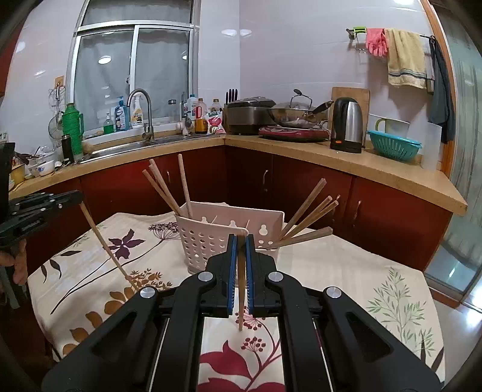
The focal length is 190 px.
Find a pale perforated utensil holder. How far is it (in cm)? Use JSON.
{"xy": [203, 238], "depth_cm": 30.8}
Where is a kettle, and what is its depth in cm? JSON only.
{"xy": [348, 135], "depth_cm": 63.2}
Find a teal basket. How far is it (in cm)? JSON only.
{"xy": [395, 147], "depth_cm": 56.8}
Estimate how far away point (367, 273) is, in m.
0.331
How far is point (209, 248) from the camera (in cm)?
31.4
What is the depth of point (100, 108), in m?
1.049
